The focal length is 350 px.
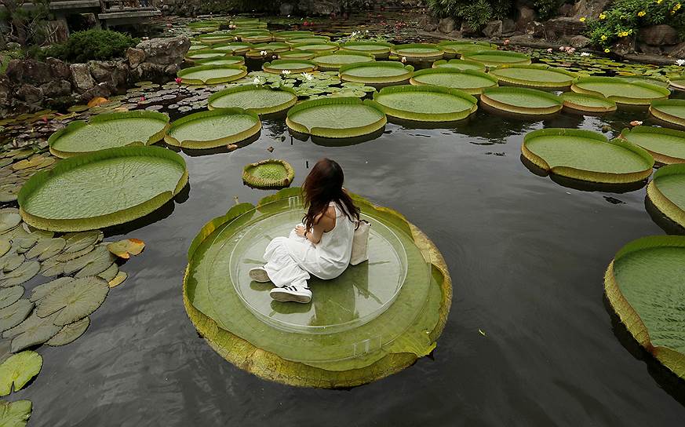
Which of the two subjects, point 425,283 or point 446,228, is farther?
point 446,228

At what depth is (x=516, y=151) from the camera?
6547mm

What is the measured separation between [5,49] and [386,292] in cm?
1443

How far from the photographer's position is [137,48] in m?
10.3

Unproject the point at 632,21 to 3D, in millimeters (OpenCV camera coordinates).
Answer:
(10269, -6786, 12547)

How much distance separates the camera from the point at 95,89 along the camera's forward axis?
28.5 feet

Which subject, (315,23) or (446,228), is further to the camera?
(315,23)

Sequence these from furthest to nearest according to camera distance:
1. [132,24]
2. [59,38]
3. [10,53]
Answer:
1. [132,24]
2. [59,38]
3. [10,53]

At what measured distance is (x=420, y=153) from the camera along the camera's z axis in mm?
6520

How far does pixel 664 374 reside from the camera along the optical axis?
9.38 ft

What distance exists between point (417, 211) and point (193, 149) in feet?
13.9

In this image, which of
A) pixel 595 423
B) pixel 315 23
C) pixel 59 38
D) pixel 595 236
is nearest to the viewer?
pixel 595 423

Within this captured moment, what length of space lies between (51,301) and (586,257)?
18.7ft

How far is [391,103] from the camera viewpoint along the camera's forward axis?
26.8 ft

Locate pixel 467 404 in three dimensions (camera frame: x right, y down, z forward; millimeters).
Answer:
(955, 1462, 2715)

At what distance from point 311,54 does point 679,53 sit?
12.5 meters

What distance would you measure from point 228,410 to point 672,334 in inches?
143

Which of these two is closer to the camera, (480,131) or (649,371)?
(649,371)

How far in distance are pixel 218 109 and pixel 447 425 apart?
690cm

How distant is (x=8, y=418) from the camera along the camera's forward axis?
2.56 metres

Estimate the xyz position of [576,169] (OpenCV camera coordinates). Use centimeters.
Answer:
(351, -66, 532)

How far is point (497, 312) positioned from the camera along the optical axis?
3.46 metres

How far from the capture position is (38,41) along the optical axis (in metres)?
9.27
